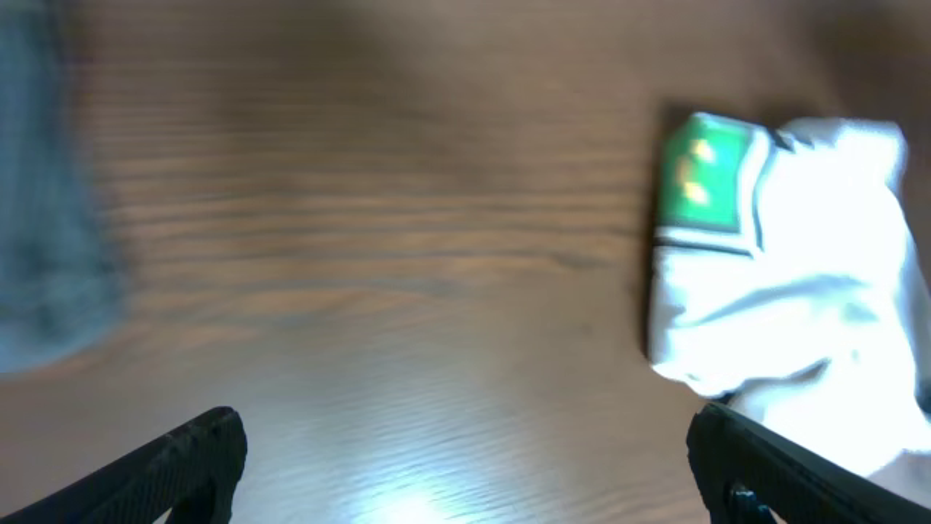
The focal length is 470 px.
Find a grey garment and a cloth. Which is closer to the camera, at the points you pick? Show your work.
Grey garment: pixel (60, 275), depth ≈ 20.1 cm
Cloth: pixel (790, 297), depth ≈ 29.0 cm
Compare the depths: 20.1 < 29.0
Closer to the camera: grey garment
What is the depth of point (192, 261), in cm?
23.3
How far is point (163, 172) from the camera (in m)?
0.23
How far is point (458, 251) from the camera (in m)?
0.27
